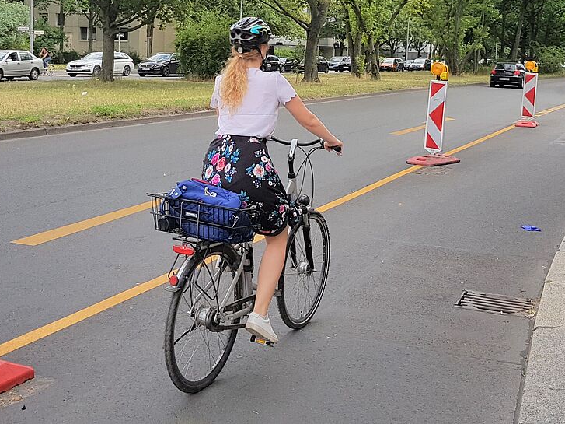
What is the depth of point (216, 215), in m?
4.20
